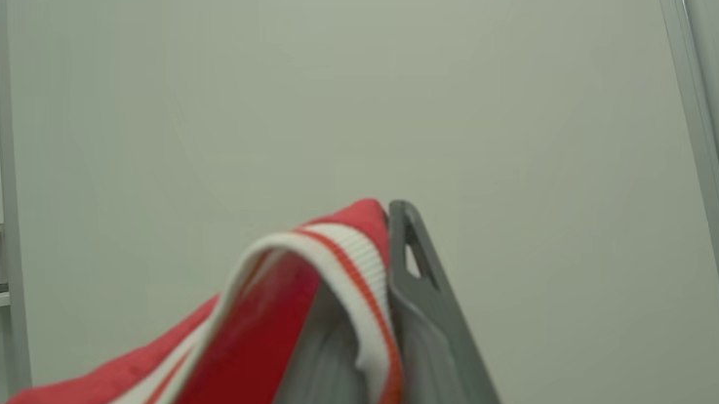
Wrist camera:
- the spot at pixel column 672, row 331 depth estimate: 561 millimetres
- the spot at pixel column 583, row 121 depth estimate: 597 millimetres
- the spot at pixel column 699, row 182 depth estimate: 564 millimetres
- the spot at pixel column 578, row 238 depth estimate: 592 millimetres
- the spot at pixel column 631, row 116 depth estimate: 584 millimetres
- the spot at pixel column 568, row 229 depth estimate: 595 millimetres
